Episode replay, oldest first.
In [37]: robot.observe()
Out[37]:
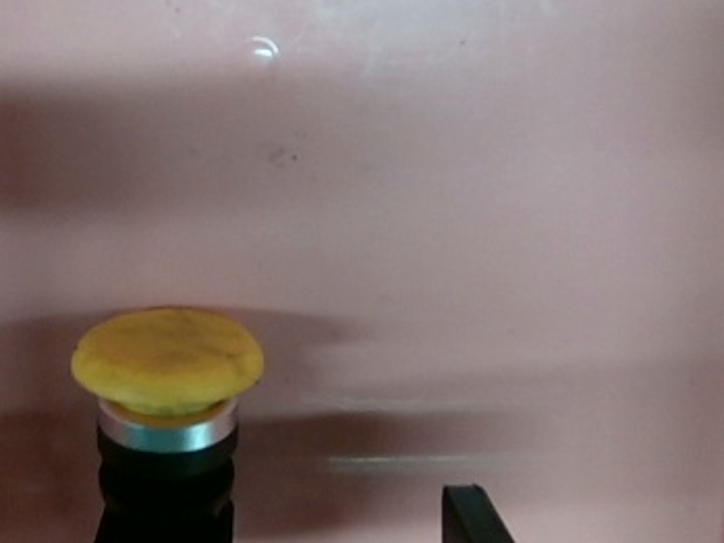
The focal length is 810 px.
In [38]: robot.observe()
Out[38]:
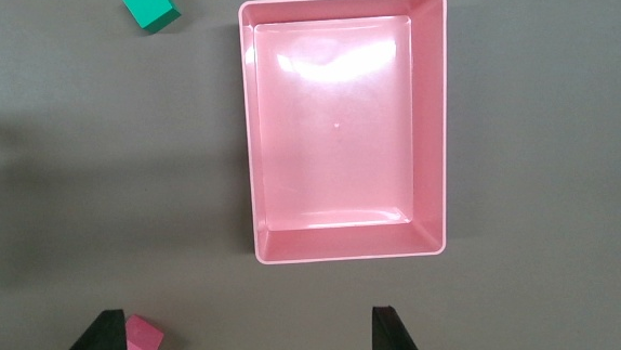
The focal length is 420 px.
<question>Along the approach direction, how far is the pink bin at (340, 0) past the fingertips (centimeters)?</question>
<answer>35.3cm</answer>
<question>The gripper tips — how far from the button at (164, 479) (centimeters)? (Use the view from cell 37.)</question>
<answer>1.3cm</answer>
